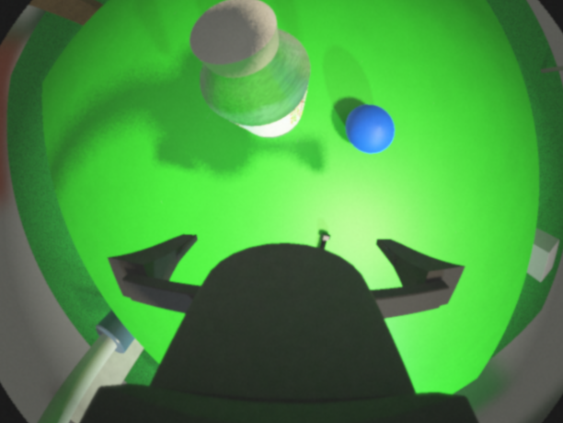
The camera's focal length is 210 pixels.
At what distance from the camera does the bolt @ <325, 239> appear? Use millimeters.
196 millimeters
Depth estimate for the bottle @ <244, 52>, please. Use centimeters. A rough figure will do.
5 centimeters
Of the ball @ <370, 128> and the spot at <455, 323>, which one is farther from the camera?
the spot at <455, 323>
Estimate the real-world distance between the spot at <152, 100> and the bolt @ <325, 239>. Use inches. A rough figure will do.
9 inches
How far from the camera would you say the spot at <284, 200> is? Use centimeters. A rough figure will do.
20 centimeters
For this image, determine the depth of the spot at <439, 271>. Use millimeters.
63 millimeters
